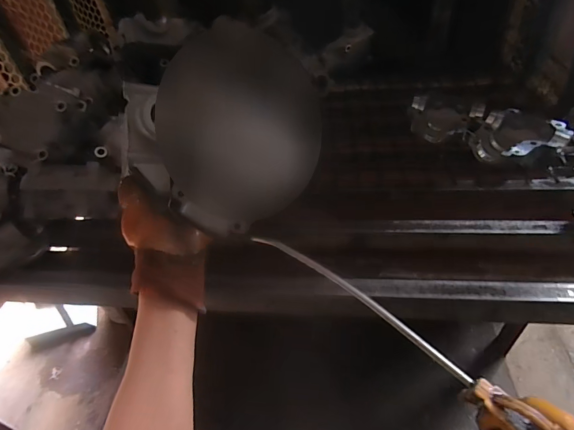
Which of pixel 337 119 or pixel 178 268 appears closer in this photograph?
pixel 178 268

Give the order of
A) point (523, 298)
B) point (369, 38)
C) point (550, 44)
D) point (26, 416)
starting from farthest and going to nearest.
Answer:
point (26, 416) → point (369, 38) → point (550, 44) → point (523, 298)

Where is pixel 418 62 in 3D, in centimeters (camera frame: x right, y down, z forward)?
(37.7, -43.9, 101.3)

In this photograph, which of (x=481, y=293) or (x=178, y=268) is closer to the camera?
(x=178, y=268)

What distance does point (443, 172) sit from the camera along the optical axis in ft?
1.986

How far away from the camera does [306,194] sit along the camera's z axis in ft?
1.855

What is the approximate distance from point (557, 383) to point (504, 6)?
1296 mm

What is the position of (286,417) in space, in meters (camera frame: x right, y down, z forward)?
(-0.001, 0.584, 1.013)

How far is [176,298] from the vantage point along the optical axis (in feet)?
1.095

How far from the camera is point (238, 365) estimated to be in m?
1.043

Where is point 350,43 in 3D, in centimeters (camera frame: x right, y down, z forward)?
(16.8, -45.4, 93.1)

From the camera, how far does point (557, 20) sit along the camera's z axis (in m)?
0.705

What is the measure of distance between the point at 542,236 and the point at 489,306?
2.868 ft

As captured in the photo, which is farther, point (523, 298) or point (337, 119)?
point (337, 119)

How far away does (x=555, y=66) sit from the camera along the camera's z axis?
0.717m

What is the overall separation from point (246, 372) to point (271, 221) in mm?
696

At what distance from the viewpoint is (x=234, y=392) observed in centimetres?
102.9

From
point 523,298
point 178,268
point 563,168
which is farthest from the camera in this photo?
point 563,168

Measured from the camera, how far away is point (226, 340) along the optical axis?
1048 mm

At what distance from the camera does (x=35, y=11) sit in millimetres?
800

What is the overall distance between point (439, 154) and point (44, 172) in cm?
64.7

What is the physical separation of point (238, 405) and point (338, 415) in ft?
0.935

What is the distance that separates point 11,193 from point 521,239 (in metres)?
0.761
